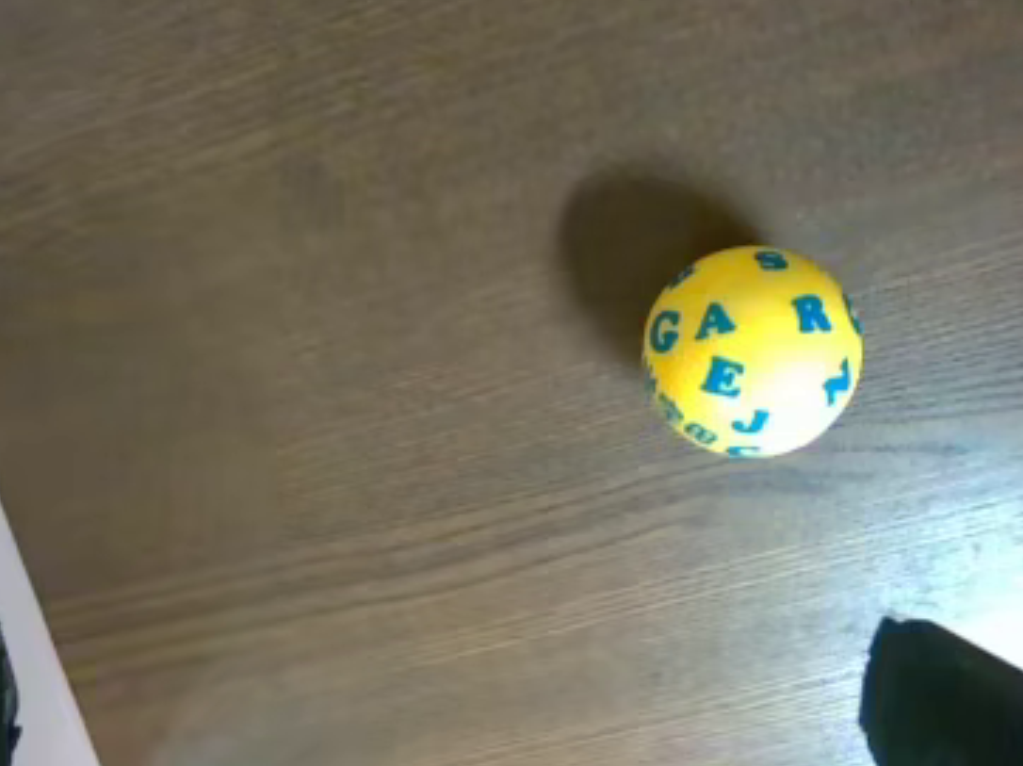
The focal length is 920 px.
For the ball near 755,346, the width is 2.4 in.
